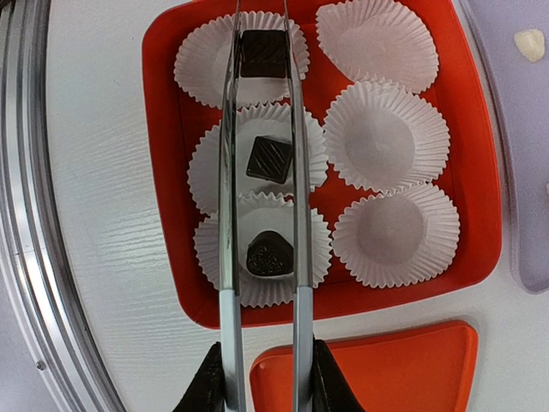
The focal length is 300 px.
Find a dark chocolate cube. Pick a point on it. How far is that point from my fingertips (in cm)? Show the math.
Where the fingertips would meet: pixel (266, 356), depth ≈ 9.3 cm
Dark chocolate cube: pixel (269, 162), depth ≈ 18.0 cm
Ahead = object depth − fingertip depth = 18.0 − 9.3 = 8.7 cm
Right of the fingertips ≈ 0.2 cm
Down from the fingertips ≈ -7.9 cm
Total distance = √(ahead² + right² + down²) = √(8.7² + 0.2² + (-7.9)²) = 11.8 cm
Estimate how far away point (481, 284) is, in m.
0.186
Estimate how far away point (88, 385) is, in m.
0.218
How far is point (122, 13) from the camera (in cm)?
19.7
